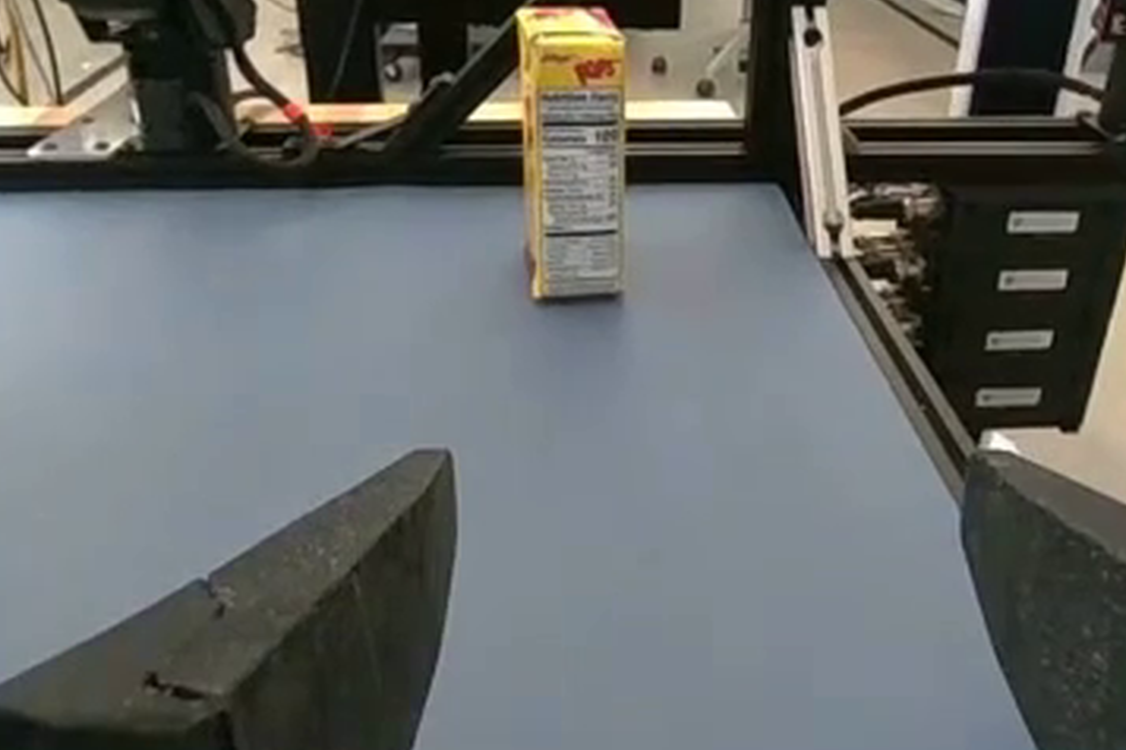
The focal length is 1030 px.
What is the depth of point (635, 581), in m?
0.319
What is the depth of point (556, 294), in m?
0.474
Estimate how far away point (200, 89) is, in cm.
59.3
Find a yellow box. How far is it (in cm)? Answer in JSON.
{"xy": [572, 42], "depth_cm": 42.5}
